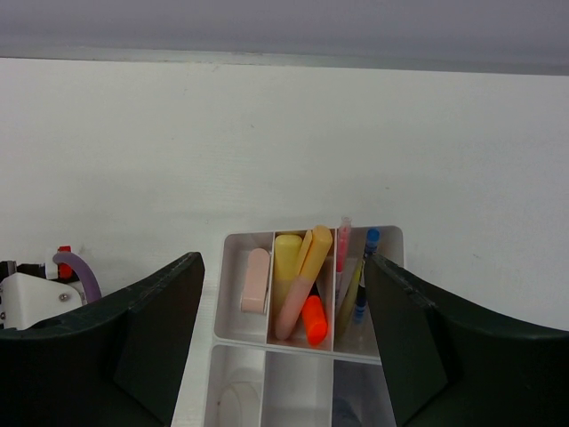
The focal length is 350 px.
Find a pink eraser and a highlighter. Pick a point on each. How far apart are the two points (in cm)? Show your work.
Pink eraser: at (253, 294), depth ≈ 33.9 cm
Highlighter: at (315, 322), depth ≈ 28.1 cm
Difference in the image plane ≈ 5.5 cm
Depth difference = 33.9 - 28.1 = 5.8 cm
Total distance = √(difference in the image plane² + depth difference²) = √(5.5² + 5.8²) = 8.0 cm
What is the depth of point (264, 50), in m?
0.477
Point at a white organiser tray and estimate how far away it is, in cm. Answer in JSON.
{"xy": [299, 380], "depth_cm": 34.6}
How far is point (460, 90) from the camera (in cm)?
44.5
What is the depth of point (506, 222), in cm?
39.4
